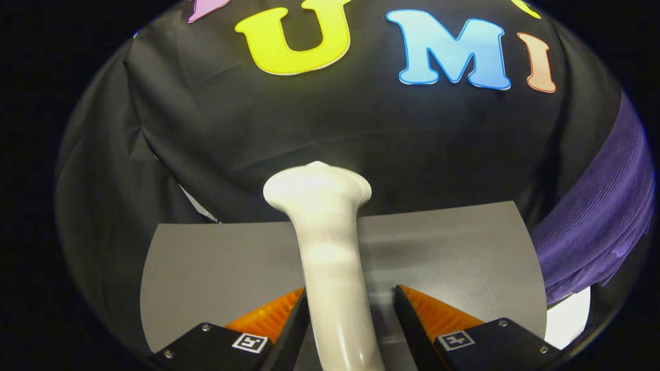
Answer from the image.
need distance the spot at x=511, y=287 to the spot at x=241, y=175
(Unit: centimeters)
~75.9 cm
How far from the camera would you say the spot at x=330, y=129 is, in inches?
~22.6 in
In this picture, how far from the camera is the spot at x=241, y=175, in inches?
~26.8 in
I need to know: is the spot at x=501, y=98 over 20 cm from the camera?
yep
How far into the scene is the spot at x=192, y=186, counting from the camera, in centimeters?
~67.7 cm
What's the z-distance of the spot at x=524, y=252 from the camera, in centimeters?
~12.6 cm
